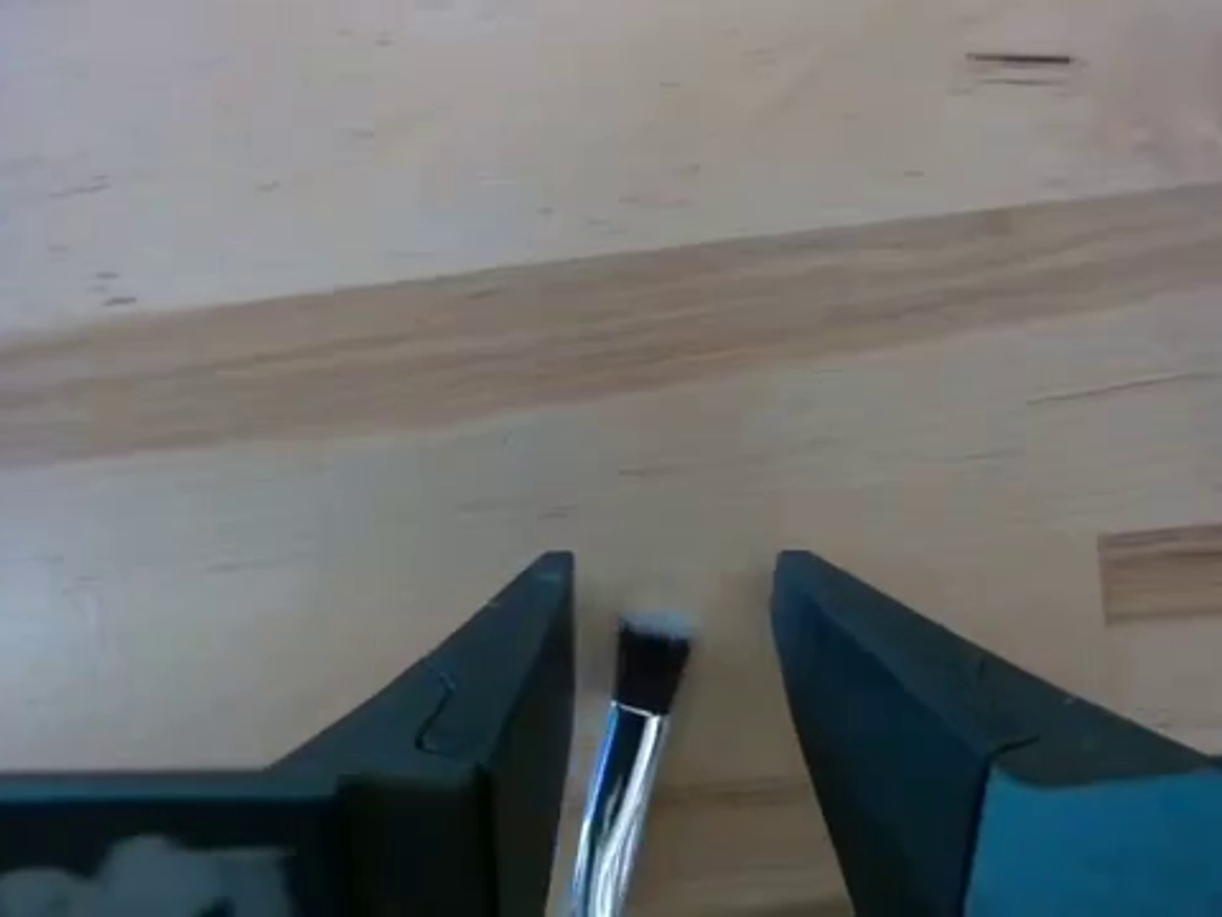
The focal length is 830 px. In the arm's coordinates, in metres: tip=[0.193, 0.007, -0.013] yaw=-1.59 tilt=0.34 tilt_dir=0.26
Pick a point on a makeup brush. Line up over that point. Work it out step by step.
Makeup brush: at (632, 727)
Going straight down, the gripper lands at: (694, 585)
Error right in the picture ≈ -0.008 m
Error up in the picture ≈ -0.019 m
Picture right, in the arm's axes = (cos(yaw), sin(yaw)) = (cos(-1.59), sin(-1.59)) = (-0.019, -1.000)
Picture up, in the arm's axes = (-sin(yaw), cos(yaw)) = (1.000, -0.019)
Move = error right × picture right + error up × picture up = -0.008 × (-0.019, -1.000) + (-0.019) × (1.000, -0.019) = (-0.019, 0.008) m
Target = tip + move = (0.193, 0.007) + (-0.019, 0.008) = (0.174, 0.015) m
Length of the move = √((-0.019)² + 0.008²) = 0.021 m
Lined up to begin with (within 0.02 m)? 0.021 ≥ 0.02, so no
